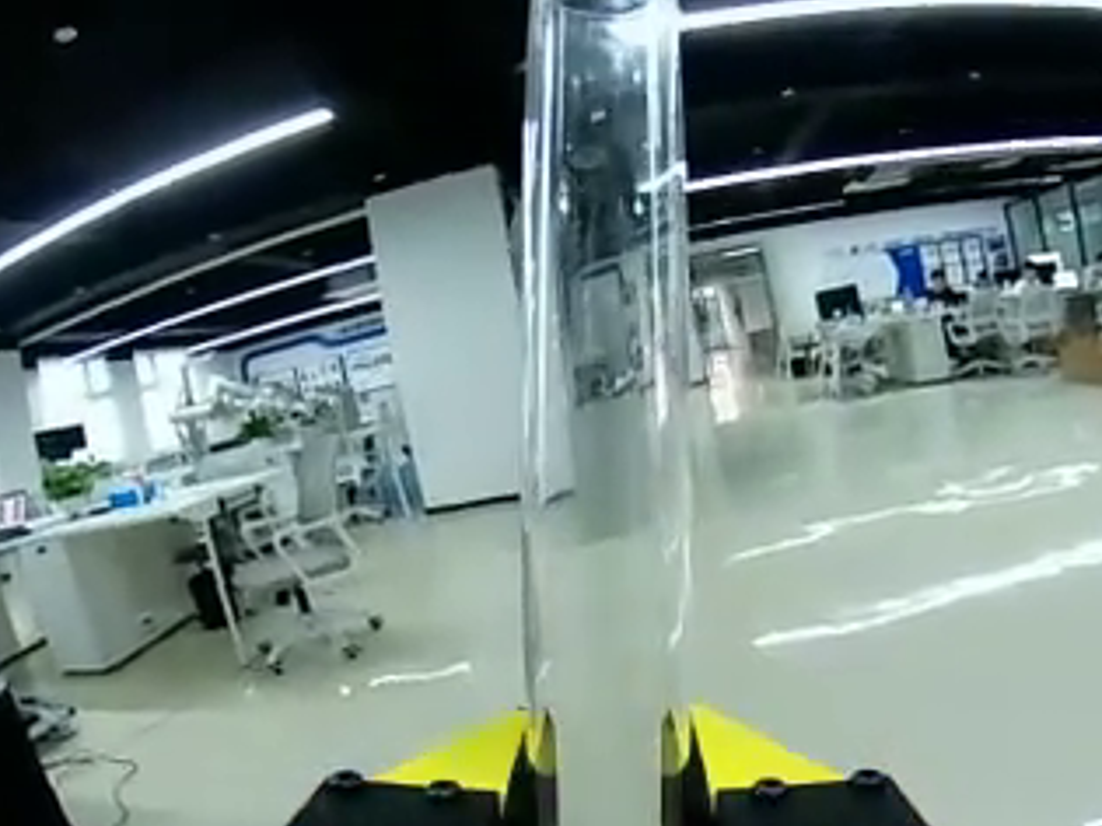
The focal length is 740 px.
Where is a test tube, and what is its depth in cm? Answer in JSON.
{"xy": [599, 141], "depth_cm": 9.3}
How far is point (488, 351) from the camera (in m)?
4.927
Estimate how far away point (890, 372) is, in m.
5.757
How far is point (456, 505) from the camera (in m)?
5.103
